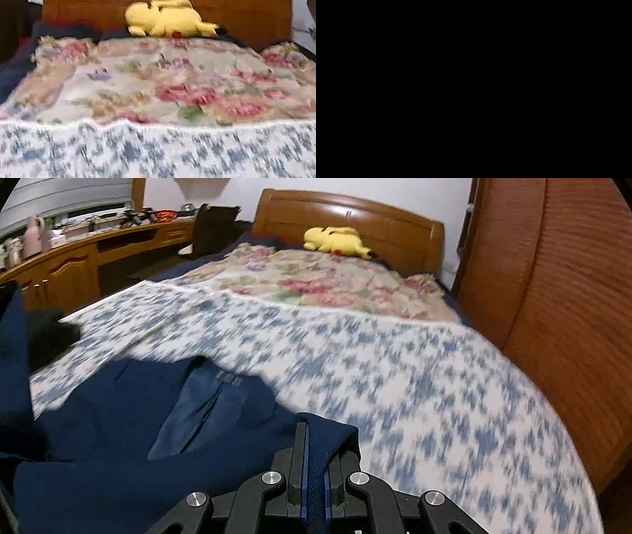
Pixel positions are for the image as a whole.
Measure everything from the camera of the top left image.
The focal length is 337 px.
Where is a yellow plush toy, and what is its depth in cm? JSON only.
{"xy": [167, 17], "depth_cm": 148.9}
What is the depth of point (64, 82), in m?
0.97
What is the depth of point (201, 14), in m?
1.65
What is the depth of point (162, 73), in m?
1.18
